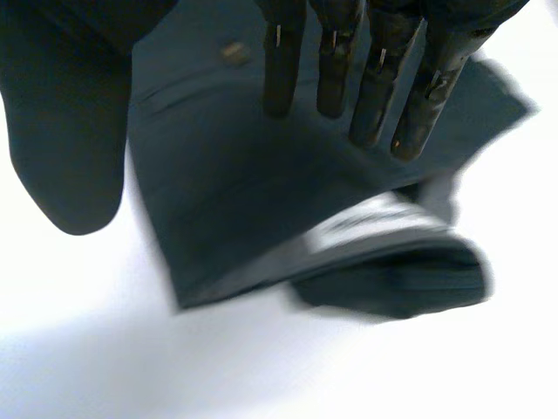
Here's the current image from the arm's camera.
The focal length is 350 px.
From this vantage point, how far off is the spot at [150, 275]?
[A] 51.8 centimeters [B] 35.0 centimeters
[B]
Tell me how far into the scene the spot at [81, 250] sits, measured from the camera.
[A] 34.0 centimeters [B] 66.2 centimeters
[A]
what is distance of the spot at [19, 205] to the camera
[A] 18.3 centimeters [B] 113.8 centimeters [C] 33.7 centimeters [D] 61.9 centimeters
[C]
